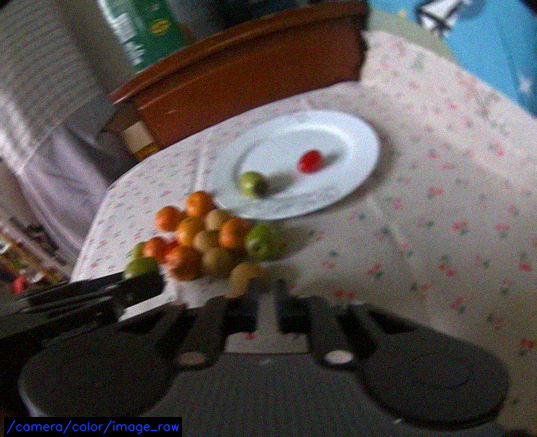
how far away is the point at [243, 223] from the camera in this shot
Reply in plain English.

In camera coordinates, the point at [243, 223] has a depth of 21.6 cm.

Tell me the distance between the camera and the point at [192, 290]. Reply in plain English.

The estimated depth of the point at [192, 290] from the camera is 21.3 cm.

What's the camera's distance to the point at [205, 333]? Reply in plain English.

The depth of the point at [205, 333] is 6.8 cm.

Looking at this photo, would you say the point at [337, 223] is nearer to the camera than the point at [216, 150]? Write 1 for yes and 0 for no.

1

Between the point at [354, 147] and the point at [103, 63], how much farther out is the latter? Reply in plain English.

Relative to the camera, the point at [103, 63] is deeper than the point at [354, 147] by 30.2 cm.

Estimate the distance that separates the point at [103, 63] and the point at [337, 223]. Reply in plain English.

The point at [103, 63] and the point at [337, 223] sit about 87.4 cm from each other.

